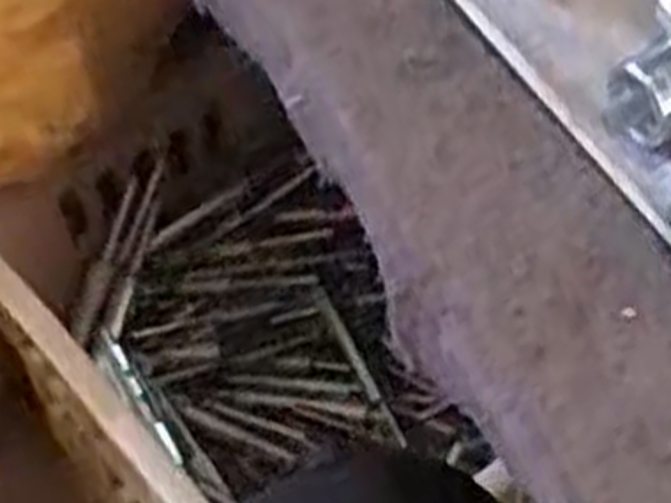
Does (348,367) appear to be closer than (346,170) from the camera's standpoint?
No

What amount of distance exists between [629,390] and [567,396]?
0.02 m

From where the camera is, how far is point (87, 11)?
0.72 m

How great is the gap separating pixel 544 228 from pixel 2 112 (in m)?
0.41

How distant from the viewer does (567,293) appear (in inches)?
15.75

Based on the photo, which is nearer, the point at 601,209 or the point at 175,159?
the point at 601,209

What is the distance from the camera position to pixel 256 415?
87.5cm

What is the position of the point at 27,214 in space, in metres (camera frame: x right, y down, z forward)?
(-0.197, -0.023, 0.900)

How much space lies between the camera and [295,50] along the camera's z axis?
488mm

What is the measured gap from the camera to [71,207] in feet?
2.98

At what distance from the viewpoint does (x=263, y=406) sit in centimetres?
88.0

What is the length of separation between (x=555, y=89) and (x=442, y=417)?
1.405ft

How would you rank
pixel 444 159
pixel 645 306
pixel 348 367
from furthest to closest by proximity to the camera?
pixel 348 367
pixel 444 159
pixel 645 306

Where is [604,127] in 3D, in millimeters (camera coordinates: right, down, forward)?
(89, -41, 436)

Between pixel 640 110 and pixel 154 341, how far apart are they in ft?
1.72

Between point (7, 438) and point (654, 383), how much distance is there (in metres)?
0.73

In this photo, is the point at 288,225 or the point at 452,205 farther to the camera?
the point at 288,225

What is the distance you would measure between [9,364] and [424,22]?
0.59 m

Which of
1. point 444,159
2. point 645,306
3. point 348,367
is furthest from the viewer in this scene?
point 348,367

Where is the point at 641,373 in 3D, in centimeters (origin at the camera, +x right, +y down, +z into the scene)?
(8.9, 3.5, 38.2)

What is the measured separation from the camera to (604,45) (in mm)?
464

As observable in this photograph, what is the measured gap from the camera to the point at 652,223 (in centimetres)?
41.0

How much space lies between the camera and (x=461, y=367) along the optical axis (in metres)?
0.41
